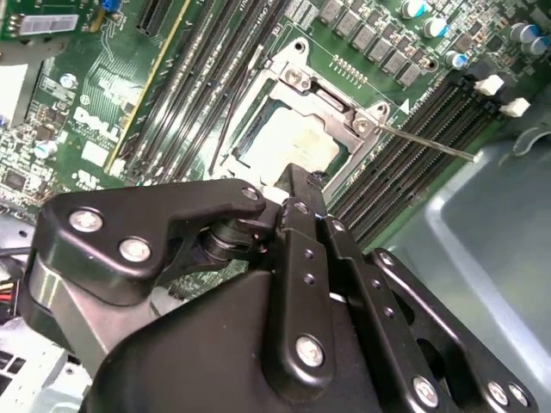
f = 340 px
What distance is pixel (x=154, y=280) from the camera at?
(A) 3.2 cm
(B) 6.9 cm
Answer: B
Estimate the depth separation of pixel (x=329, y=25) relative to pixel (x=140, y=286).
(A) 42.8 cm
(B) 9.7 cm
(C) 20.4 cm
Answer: B
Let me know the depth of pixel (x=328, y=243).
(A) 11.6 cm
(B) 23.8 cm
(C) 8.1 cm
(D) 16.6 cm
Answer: A
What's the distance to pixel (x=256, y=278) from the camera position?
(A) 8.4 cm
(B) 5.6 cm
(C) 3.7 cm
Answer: A
